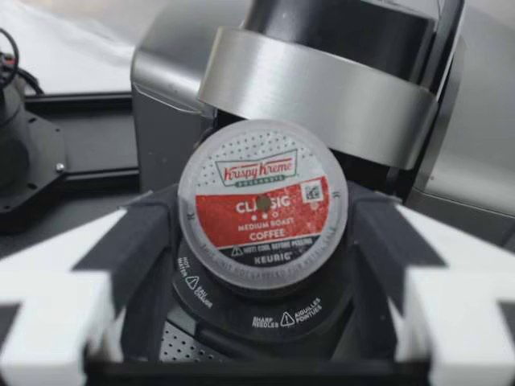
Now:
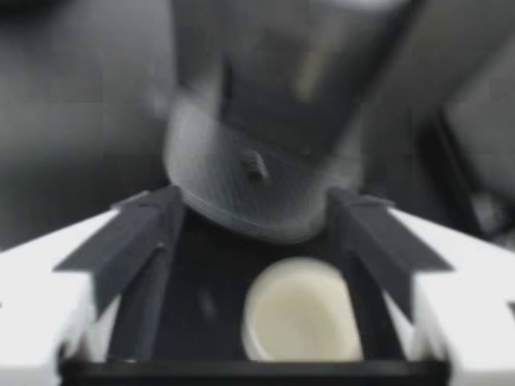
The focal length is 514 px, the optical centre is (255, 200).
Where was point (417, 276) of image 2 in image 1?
on the gripper
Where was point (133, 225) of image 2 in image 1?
on the gripper
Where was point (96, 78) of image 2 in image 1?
hidden
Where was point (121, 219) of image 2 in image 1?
on the gripper
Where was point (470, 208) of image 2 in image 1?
out of view
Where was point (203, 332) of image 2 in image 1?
out of view
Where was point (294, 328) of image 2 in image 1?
out of view
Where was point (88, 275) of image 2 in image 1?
on the gripper
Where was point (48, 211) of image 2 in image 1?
out of view
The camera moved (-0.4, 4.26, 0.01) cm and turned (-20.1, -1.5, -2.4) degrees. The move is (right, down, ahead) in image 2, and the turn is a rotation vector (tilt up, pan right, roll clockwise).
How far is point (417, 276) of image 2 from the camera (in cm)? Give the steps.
In image 1: it moves with the camera, so can't triangulate
Depth ≈ 6.9 cm
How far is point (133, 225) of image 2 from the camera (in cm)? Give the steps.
In image 1: it moves with the camera, so can't triangulate
Depth ≈ 9.1 cm
